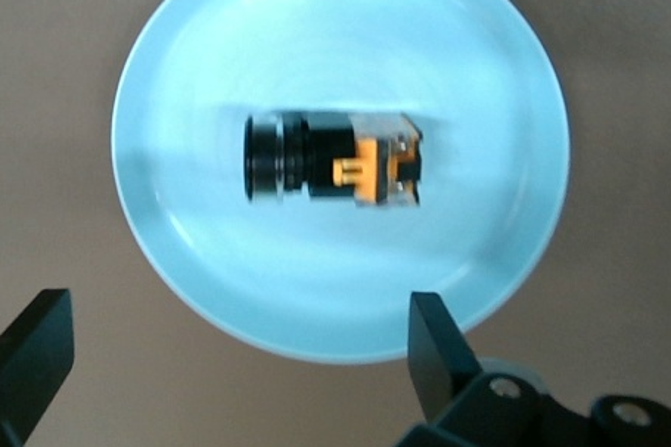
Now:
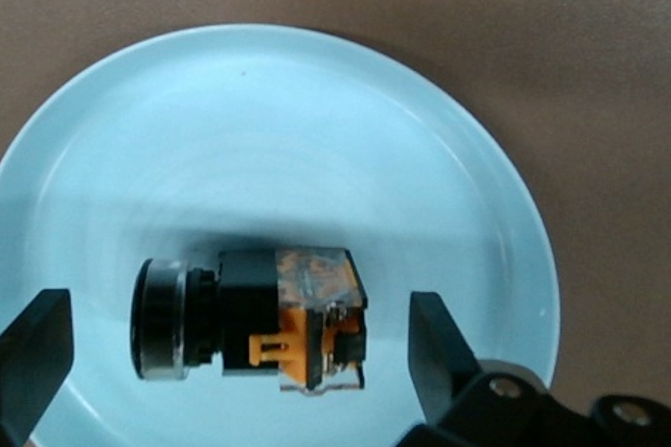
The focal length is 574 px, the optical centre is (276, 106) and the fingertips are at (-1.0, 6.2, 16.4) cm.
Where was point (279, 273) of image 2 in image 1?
[353, 121]
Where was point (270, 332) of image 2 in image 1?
[350, 157]
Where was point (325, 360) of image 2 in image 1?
[389, 181]
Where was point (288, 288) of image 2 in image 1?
[361, 129]
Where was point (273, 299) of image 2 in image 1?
[350, 134]
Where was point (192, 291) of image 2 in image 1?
[288, 134]
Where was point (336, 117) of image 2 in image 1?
[393, 5]
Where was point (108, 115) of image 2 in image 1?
[205, 19]
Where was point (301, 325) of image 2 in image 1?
[373, 153]
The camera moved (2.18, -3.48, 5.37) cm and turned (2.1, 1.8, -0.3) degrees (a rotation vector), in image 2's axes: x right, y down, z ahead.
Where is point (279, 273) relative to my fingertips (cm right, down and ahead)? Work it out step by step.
In image 1: (353, 121)
Lens distortion: small
With the camera's turn undone = (353, 121) rotated by (-2.1, -1.8, 0.3) degrees = (335, 142)
Parallax in y = 142 − 273 = -131 px
Pixels from centre = 142 − 106 = 36 px
Depth = (focal length × move down − pixels from centre × move ahead) / parallax = (574 × (-3.48) − 36 × 5.37) / (-131) = (-1997.52 − 193.32) / (-131) = -2190.84 / (-131) = 16.7 cm
Right of the camera = (x − centre x) × depth / focal length = (279 − 276) × 16.7 / 574 = 0.1 cm
Down from the camera = (y − centre y) × depth / focal length = (273 − 106) × 16.7 / 574 = 4.9 cm
From the fingertips = (right, down, depth) − fingertips = (0.1, 4.9, 16.7) − (-1.0, 6.2, 16.4) = (1.1, -1.3, 0.3) cm
Is that point where the fingertips would close? maybe
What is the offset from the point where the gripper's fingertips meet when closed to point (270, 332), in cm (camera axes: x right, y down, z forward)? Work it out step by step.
In image 1: (350, 157)
Lens distortion: small
With the camera's turn undone = (350, 157) rotated by (-2.1, -1.8, 0.3) degrees = (332, 178)
Parallax in y = 178 − 332 = -154 px
Pixels from centre = 178 − 106 = 72 px
Depth = (focal length × move down − pixels from centre × move ahead) / parallax = (574 × (-3.48) − 72 × 5.37) / (-154) = (-1997.52 − 386.64) / (-154) = -2384.16 / (-154) = 15.5 cm
Right of the camera = (x − centre x) × depth / focal length = (270 − 276) × 15.5 / 574 = -0.2 cm
Down from the camera = (y − centre y) × depth / focal length = (332 − 106) × 15.5 / 574 = 6.1 cm
From the fingertips = (right, down, depth) − fingertips = (-0.2, 6.1, 15.5) − (-1.0, 6.2, 16.4) = (0.8, -0.1, -0.9) cm
Is that point where the fingertips would close? yes
